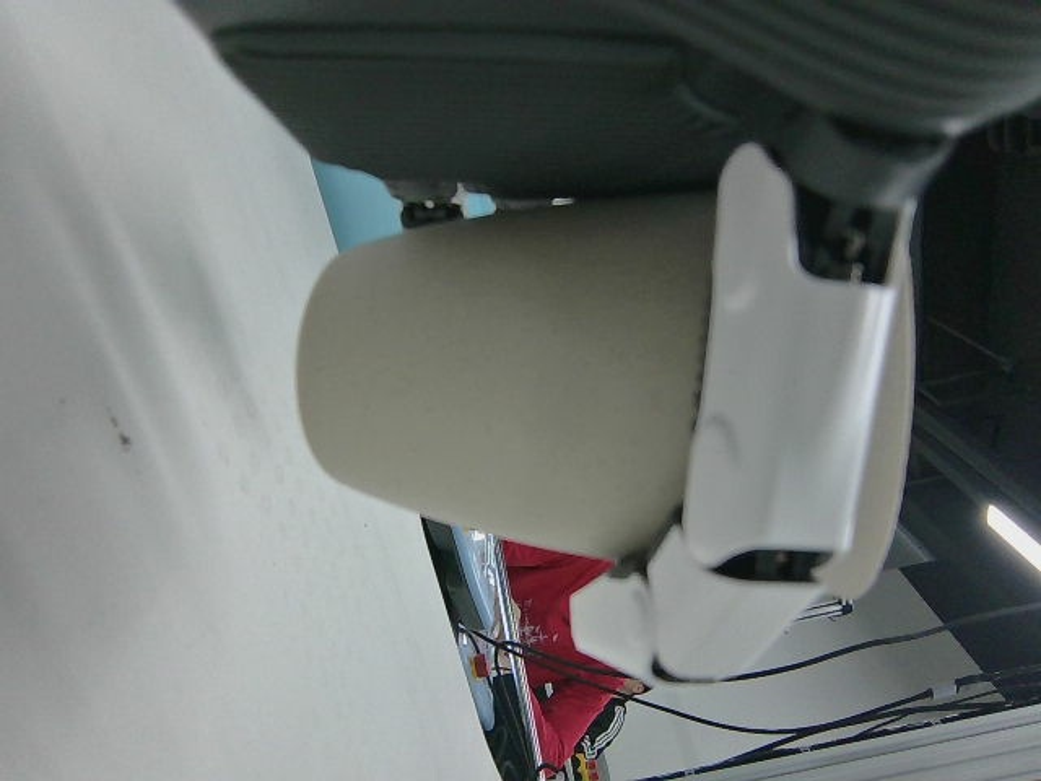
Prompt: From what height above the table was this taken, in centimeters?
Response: 11.7

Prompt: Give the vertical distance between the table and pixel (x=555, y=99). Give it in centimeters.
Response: 12.4

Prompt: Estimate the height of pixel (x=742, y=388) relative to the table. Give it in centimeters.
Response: 13.8

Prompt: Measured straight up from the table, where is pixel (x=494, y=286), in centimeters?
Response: 11.3

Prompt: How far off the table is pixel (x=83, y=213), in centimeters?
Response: 0.0

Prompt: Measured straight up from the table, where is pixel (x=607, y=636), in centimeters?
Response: 11.9

